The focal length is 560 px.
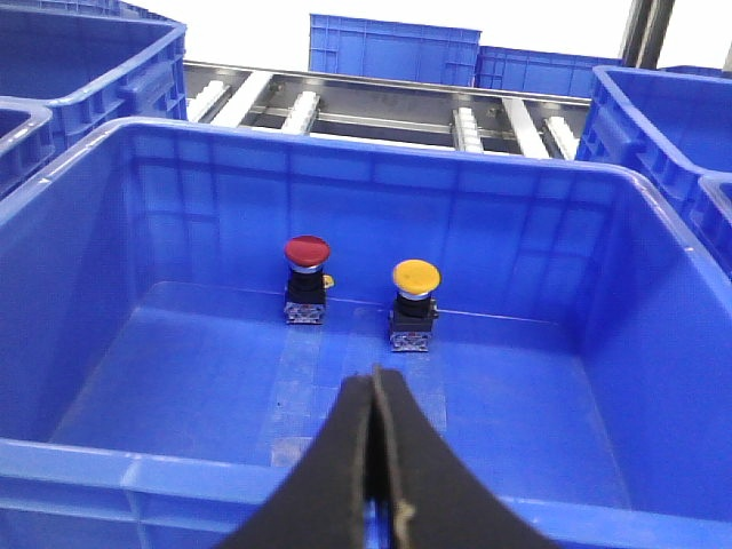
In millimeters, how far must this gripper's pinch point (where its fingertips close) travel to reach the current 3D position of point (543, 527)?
111

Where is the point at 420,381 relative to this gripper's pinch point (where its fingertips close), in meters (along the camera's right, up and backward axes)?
(0.040, -0.065, -0.336)

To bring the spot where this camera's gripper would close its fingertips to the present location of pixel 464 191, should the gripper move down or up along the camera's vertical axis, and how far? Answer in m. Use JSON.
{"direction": "up", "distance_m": 0.089}

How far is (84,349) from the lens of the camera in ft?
1.370

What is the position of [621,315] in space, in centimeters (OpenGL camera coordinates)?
(18.6, -3.9, -41.8)

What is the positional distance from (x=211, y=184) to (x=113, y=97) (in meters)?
0.167

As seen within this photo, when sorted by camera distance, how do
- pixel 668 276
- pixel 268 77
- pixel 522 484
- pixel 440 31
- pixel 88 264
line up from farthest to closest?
pixel 440 31, pixel 268 77, pixel 88 264, pixel 522 484, pixel 668 276

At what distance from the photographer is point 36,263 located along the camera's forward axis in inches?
13.80

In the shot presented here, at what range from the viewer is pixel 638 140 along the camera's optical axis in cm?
53.9

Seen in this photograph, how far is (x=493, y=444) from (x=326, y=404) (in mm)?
127

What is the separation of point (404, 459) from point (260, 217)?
0.416m

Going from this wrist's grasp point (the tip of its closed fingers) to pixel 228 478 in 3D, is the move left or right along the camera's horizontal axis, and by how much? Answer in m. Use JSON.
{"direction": "left", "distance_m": 0.051}

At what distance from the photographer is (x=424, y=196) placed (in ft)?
1.497

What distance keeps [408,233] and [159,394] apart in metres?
0.234

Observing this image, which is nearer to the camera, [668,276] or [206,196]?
[668,276]

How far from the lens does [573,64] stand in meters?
1.446

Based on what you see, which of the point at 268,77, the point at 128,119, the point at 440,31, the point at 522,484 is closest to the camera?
the point at 522,484

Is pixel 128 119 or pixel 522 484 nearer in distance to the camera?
pixel 522 484

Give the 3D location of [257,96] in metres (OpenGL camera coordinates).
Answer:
(-0.198, 0.291, -0.988)

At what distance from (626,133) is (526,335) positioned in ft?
0.775

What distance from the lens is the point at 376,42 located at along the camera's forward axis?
1224 mm

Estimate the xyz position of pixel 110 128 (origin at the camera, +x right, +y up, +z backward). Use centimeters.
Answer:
(-19.7, 10.1, -42.8)

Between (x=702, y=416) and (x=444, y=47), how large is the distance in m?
1.057

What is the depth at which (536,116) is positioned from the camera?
106.2 centimetres

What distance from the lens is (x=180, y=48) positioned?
2.224ft

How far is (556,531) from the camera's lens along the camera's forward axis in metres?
0.191

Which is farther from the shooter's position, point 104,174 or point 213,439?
point 104,174
